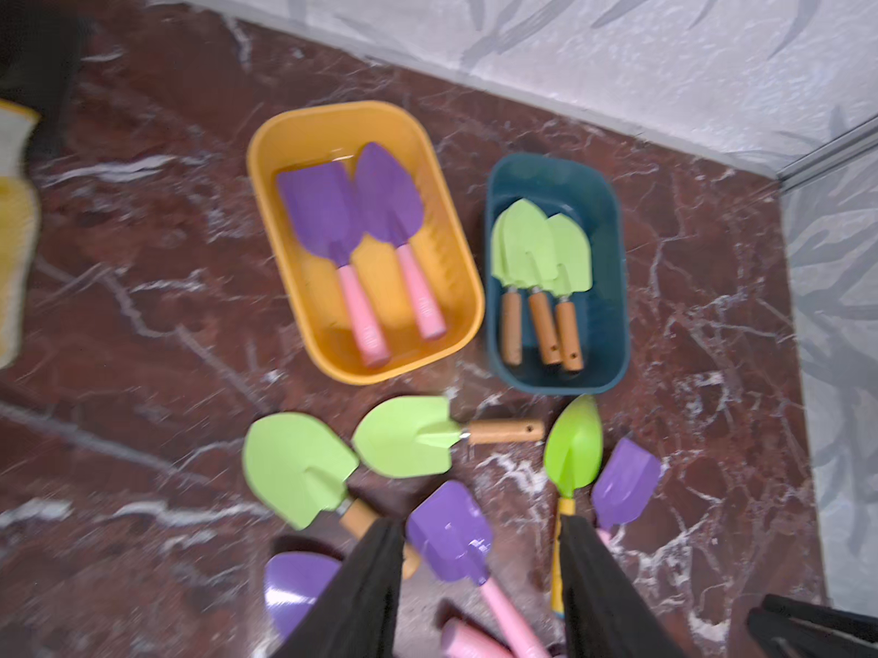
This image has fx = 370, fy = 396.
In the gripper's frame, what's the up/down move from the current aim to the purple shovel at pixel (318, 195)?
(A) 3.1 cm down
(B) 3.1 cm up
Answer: (B) 3.1 cm up
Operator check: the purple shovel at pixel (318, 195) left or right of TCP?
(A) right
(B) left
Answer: (B) left
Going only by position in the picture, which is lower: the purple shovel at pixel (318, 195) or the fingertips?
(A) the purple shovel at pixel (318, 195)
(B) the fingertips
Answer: (B) the fingertips
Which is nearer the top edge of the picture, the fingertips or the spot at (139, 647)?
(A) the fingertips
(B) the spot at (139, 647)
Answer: (A) the fingertips
